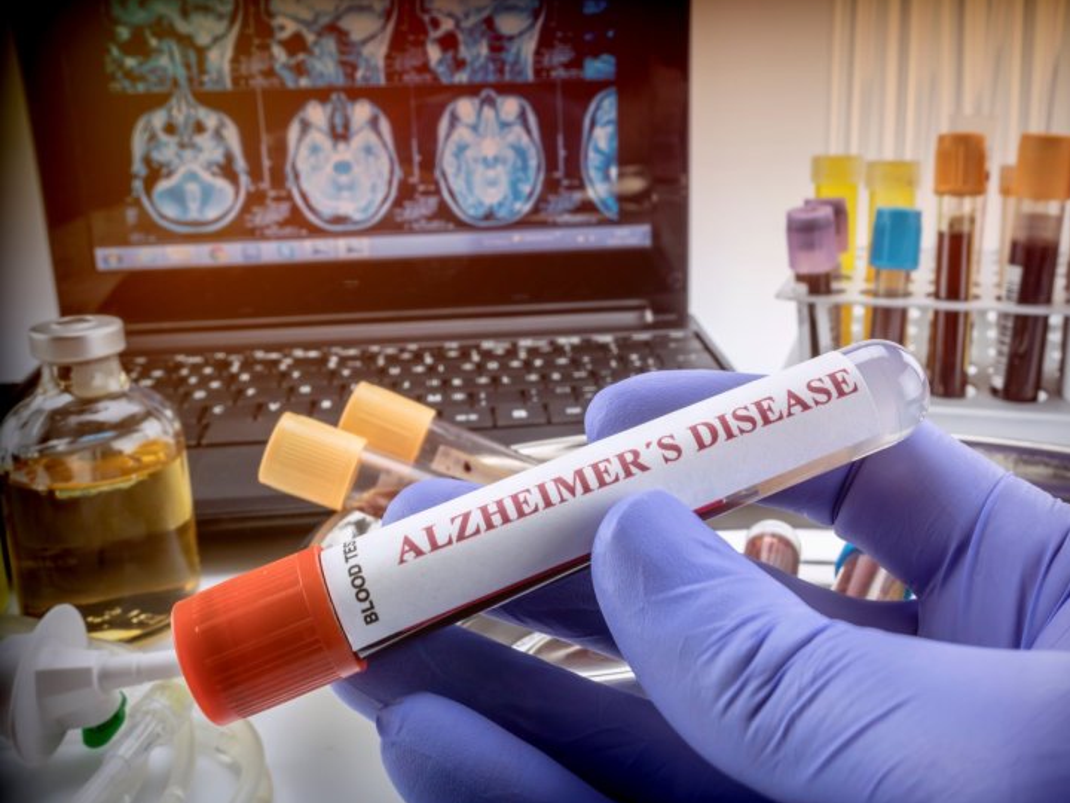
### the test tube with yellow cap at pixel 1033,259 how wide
1.4 centimetres

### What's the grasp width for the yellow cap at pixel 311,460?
Around 1.7 centimetres across.

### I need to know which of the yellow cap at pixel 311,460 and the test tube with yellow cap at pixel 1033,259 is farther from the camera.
That would be the test tube with yellow cap.

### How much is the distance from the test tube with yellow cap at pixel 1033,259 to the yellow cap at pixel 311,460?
They're about 21.3 centimetres apart.

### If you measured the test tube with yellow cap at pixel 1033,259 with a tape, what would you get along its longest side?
Roughly 7.6 centimetres.

